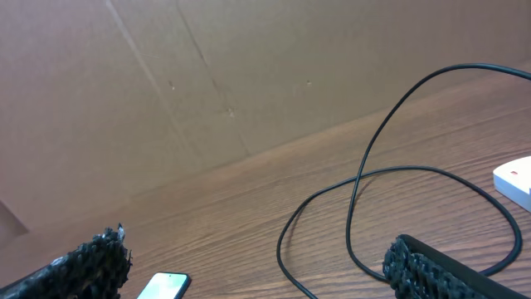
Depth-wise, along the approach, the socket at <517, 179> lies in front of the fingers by 16.0 cm.
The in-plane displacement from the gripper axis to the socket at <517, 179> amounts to 25.3 cm right and 6.8 cm down.
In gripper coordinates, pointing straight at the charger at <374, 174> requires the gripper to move down.
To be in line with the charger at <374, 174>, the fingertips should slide 16.8 cm right.
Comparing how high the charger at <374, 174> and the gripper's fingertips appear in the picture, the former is higher.
